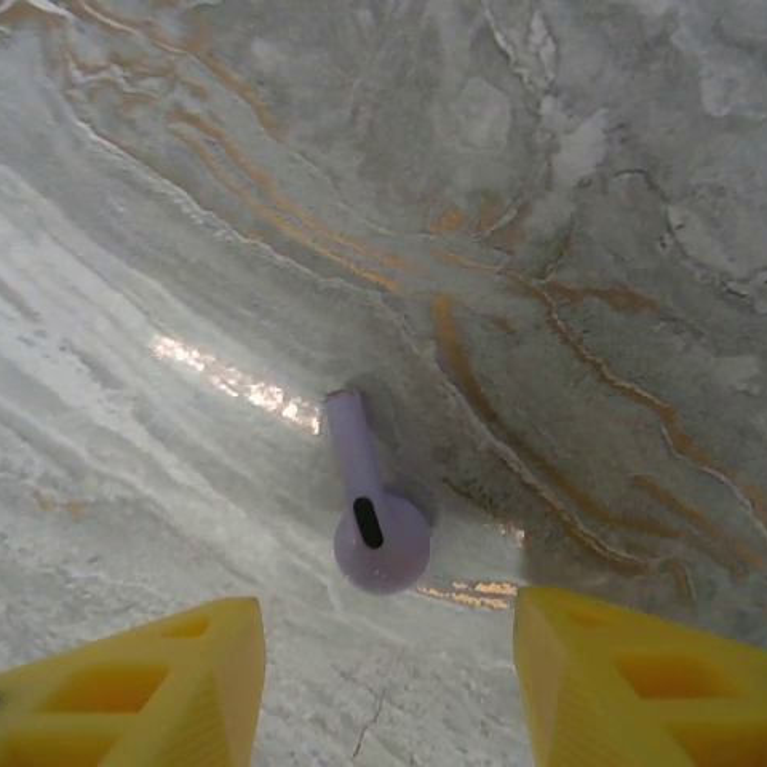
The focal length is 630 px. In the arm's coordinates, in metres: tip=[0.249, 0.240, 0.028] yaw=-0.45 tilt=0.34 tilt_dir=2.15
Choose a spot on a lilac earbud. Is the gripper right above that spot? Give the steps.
Lilac earbud: at (376, 531)
Spot straight below the gripper: (398, 597)
Gap right in the picture ≈ -0.002 m
Gap up in the picture ≈ 0.013 m
Picture right, in the arm's axes = (cos(yaw), sin(yaw)) = (cos(-0.45), sin(-0.45)) = (0.900, -0.435)
Picture up, in the arm's axes = (-sin(yaw), cos(yaw)) = (0.435, 0.900)
Move = gap right × picture right + gap up × picture up = -0.002 × (0.900, -0.435) + 0.013 × (0.435, 0.900) = (0.004, 0.013) m
New position = tip + move = (0.249, 0.240) + (0.004, 0.013) = (0.253, 0.253) m
Distance to move = √(0.004² + 0.013²) = 0.014 m
Lined up (within 0.02 m)? 0.014 < 0.02, so yes
